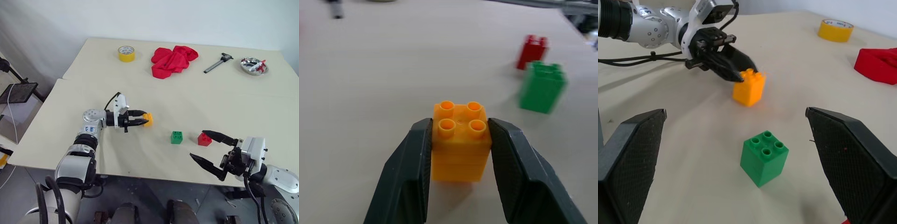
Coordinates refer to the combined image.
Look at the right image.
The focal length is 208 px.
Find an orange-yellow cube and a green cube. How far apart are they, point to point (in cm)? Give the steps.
Orange-yellow cube: at (749, 88), depth ≈ 28.5 cm
Green cube: at (764, 158), depth ≈ 18.5 cm
Gap across the image ≈ 6.8 cm
Depth gap = 28.5 - 18.5 = 10.0 cm
Total distance = sqrt(gap across the image^2 + depth gap^2) = sqrt(6.8^2 + 10.0^2) = 12.1 cm
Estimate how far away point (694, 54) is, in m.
0.313
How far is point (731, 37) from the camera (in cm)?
32.8
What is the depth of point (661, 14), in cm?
32.2
